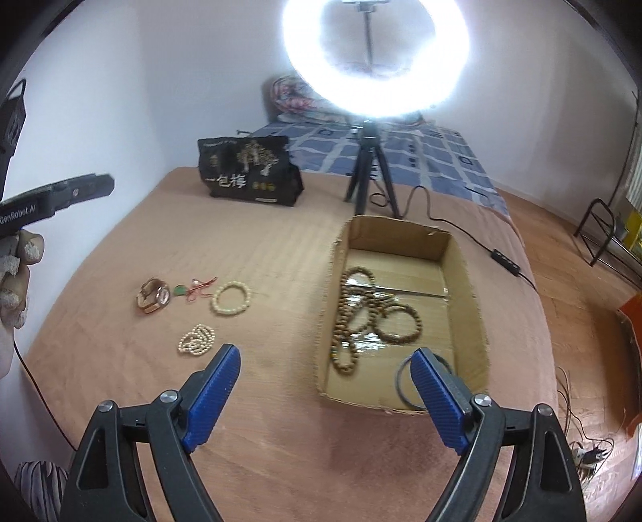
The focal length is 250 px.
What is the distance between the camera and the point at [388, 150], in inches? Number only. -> 30.0
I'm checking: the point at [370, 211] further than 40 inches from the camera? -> No
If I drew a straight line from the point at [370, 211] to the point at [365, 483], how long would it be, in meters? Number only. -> 0.451
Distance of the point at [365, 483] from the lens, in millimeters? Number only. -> 180
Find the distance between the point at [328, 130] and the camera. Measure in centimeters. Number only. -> 91.4
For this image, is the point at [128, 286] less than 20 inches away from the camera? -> Yes
